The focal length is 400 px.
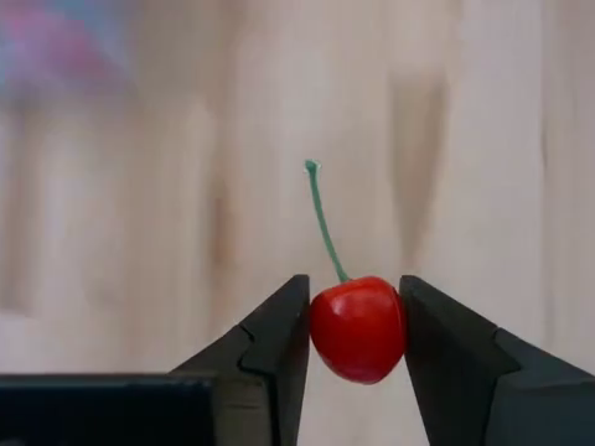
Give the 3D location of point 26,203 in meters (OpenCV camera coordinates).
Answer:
(-0.135, -0.010, 0.208)

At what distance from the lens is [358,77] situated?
205mm

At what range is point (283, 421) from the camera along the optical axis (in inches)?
2.66

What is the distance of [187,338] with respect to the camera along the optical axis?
202mm

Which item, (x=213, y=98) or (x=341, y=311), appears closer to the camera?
(x=341, y=311)

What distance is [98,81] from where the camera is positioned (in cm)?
20.9

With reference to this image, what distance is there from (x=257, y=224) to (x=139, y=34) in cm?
11.5

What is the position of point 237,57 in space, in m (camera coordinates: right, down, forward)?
(-0.030, -0.084, 0.207)

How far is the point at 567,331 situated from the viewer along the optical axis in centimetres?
19.6

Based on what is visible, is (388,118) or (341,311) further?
(388,118)

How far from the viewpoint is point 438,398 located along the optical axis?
0.254ft

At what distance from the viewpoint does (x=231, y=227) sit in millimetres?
203

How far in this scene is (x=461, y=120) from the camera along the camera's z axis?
20.2 centimetres

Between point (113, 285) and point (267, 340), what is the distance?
16.1 centimetres

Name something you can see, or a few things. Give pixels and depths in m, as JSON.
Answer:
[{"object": "red cherry", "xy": [357, 330], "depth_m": 0.090}]

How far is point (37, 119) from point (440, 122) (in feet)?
0.670

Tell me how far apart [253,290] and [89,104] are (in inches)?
4.91
